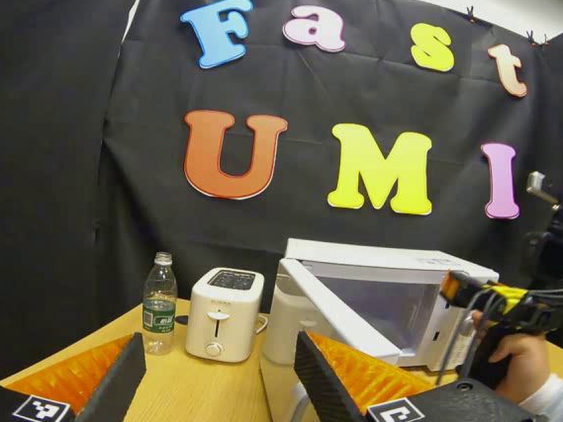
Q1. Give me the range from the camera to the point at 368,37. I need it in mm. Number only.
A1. 933

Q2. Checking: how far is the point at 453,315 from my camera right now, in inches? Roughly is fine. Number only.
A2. 19

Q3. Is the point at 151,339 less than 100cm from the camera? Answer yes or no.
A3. yes

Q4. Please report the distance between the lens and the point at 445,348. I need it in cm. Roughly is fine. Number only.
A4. 48

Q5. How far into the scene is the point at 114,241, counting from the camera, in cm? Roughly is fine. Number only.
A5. 86

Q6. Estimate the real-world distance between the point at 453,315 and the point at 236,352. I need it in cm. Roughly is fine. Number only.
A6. 39

